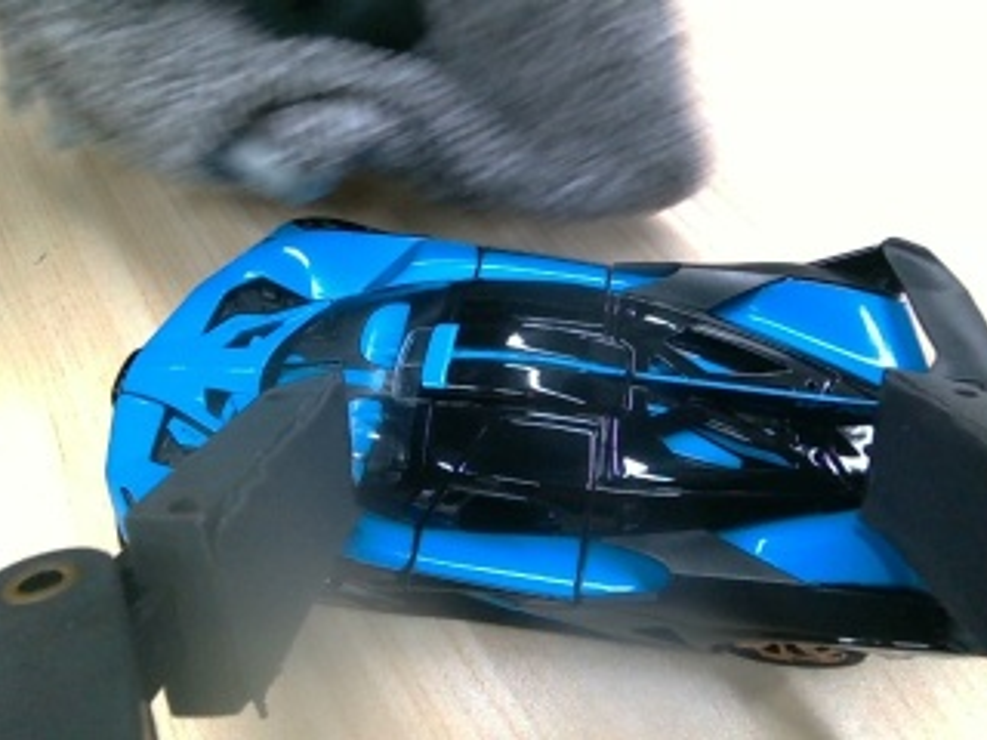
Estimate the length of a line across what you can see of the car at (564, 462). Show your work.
Physical size ≈ 6.2 cm
Edge pixels: (558, 627), (572, 260)
Size in the image = √((572 - 558)² + (627 - 260)²) = 367 px
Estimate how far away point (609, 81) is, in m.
0.12
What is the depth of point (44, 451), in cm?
13.0
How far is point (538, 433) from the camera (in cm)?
10.0
